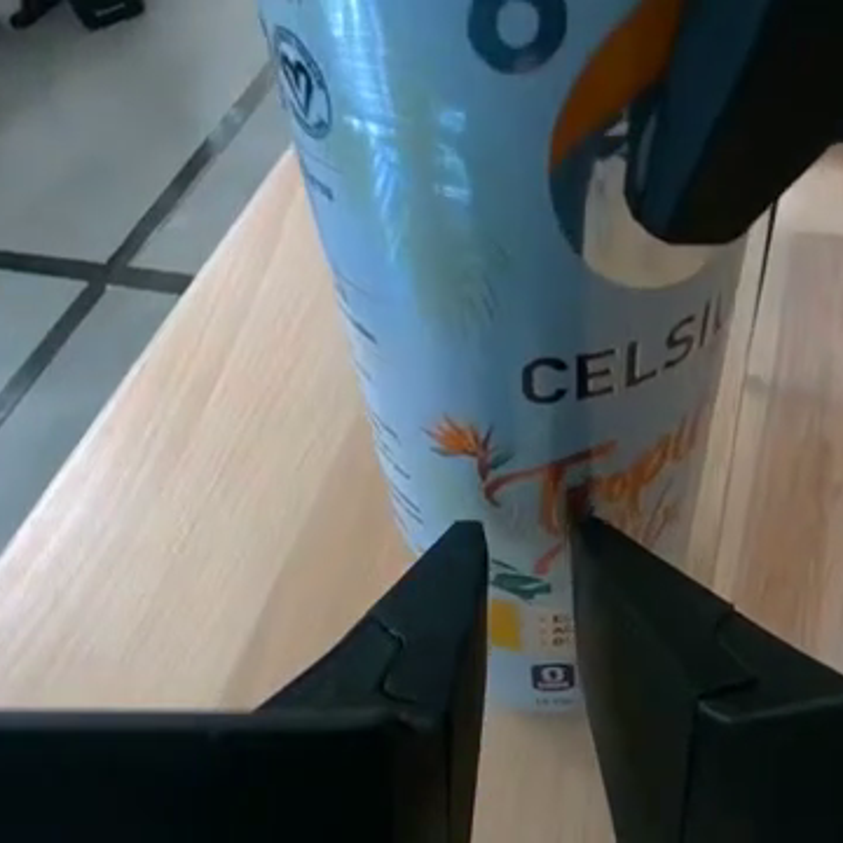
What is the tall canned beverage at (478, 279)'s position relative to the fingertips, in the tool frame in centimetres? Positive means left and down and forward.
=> [0.8, -4.2, -1.3]
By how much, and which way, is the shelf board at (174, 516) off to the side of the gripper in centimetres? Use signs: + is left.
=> 9.2
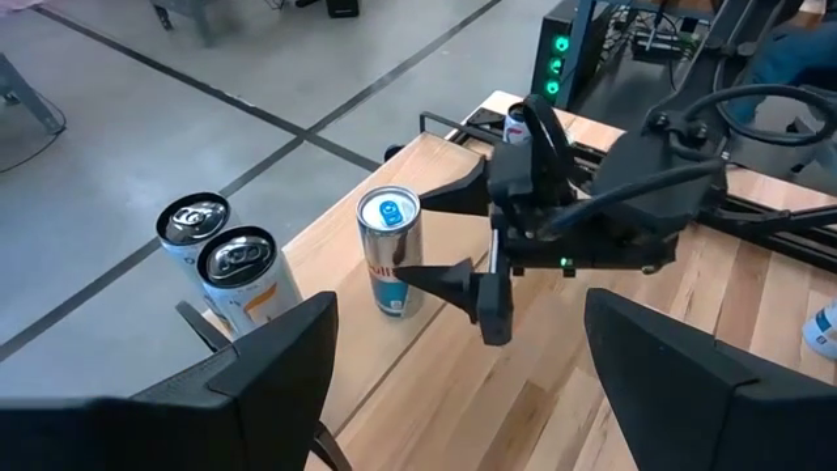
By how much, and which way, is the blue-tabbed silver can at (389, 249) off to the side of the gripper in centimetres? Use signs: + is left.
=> 3.7
